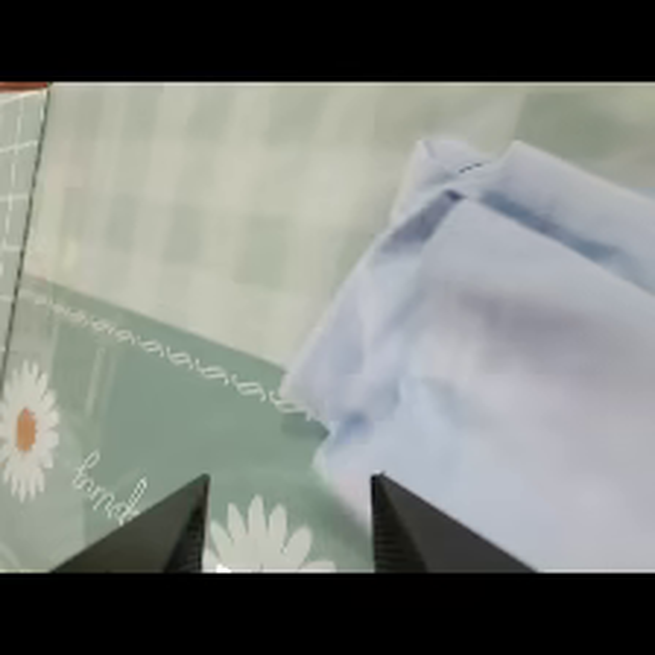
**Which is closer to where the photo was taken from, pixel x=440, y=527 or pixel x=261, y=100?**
Pixel x=440, y=527

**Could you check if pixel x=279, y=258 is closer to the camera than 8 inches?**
No

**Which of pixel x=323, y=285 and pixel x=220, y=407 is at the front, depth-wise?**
Pixel x=323, y=285

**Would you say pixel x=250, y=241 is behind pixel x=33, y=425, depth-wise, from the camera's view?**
No

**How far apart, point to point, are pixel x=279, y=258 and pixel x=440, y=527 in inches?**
Roughly 9.4 inches

